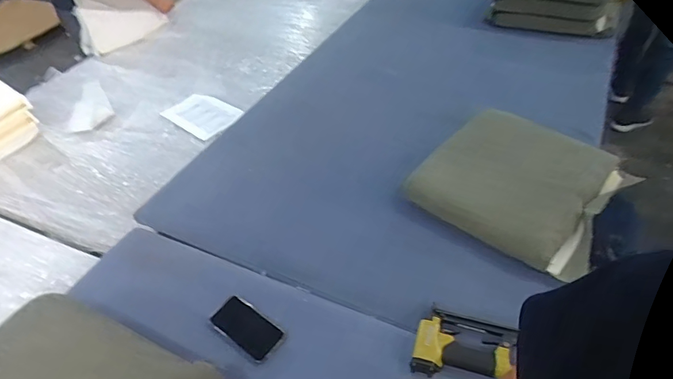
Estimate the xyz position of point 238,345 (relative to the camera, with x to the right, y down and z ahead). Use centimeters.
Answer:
(-19.9, 31.6, 89.0)

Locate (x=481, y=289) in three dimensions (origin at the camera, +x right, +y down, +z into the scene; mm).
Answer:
(310, 213, 935)

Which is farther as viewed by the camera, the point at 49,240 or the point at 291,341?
the point at 49,240

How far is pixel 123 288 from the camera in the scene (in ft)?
3.17

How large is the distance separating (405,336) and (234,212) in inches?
23.54

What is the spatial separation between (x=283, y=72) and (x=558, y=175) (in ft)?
4.67

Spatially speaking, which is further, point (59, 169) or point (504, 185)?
point (59, 169)

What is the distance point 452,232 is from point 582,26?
130.0cm

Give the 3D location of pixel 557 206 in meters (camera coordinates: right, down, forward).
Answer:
(0.521, 0.040, 1.032)

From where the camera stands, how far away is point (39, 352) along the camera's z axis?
0.77 m

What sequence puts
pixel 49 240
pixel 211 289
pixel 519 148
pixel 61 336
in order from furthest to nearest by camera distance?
pixel 49 240 → pixel 519 148 → pixel 211 289 → pixel 61 336

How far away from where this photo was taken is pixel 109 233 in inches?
54.38

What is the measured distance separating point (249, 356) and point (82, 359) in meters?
0.29

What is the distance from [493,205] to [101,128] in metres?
1.64

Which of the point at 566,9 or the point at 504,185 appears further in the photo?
the point at 566,9

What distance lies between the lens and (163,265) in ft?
3.40

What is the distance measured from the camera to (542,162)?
44.24 inches

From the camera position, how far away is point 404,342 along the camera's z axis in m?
0.87

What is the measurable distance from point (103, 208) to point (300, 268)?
842mm

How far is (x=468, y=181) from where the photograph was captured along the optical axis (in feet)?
3.54

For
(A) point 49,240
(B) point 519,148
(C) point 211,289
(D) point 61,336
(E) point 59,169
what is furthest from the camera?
(E) point 59,169

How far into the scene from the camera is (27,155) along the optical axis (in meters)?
1.79

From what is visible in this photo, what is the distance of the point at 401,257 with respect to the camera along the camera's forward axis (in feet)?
3.27
